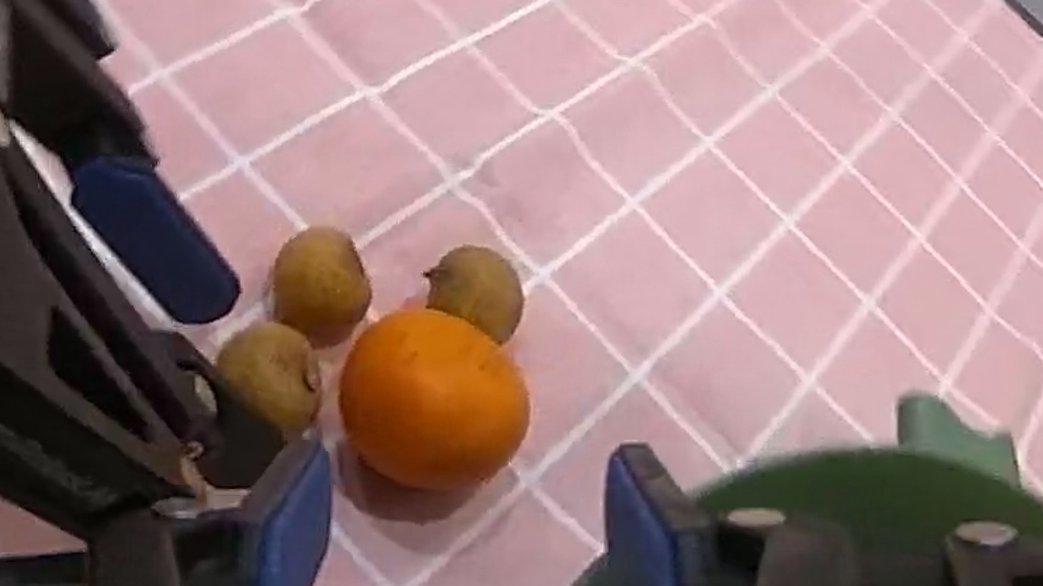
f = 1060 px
To be horizontally centred in the photo, the green colander would need to move left.
Seen from the camera, the offset of the orange near (429,396) from the green colander near (897,491) is 4 inches left, 1 inch up and 1 inch forward.
